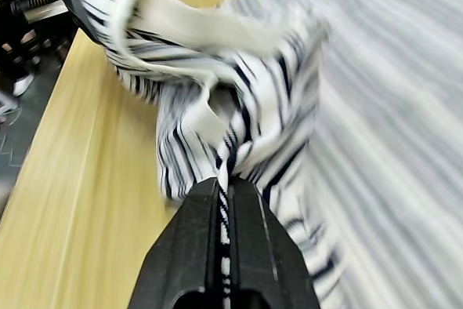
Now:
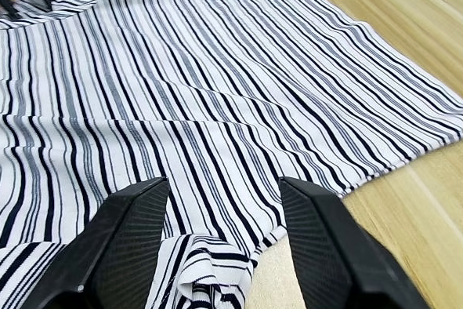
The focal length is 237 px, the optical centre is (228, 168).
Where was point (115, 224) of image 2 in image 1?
on the gripper
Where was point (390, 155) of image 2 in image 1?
out of view
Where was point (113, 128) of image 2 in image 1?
moved
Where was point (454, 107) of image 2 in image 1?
out of view
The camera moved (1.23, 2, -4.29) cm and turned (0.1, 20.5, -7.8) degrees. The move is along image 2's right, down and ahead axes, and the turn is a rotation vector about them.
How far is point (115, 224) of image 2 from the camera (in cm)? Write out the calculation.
Same point in image 1: it moves with the camera, so can't triangulate
Depth by eye ~ 6.3 cm
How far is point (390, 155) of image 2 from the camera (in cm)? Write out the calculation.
Same point in image 1: out of view, so can't triangulate
Depth by eye ~ 20.2 cm
